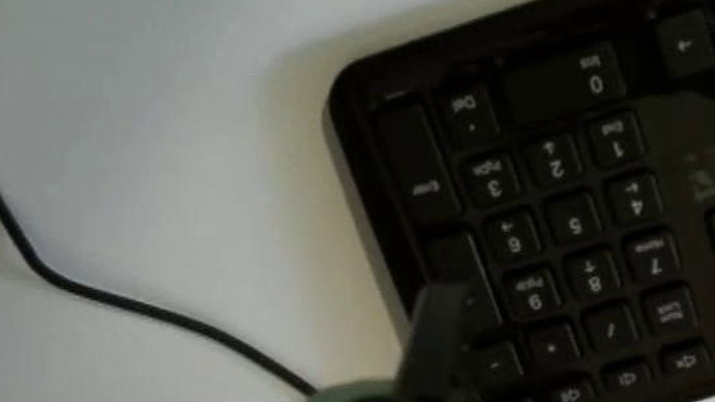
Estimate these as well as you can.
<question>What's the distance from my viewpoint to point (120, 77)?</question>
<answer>about 30.9 cm</answer>
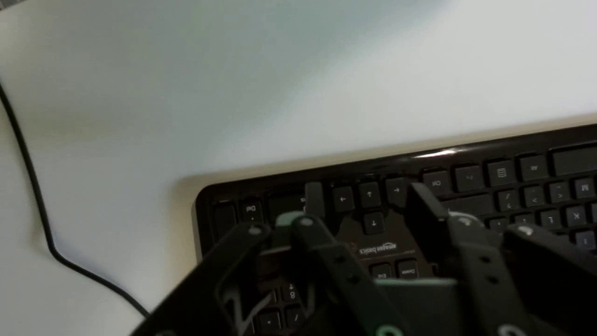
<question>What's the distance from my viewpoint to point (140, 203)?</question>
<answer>about 25.2 cm</answer>
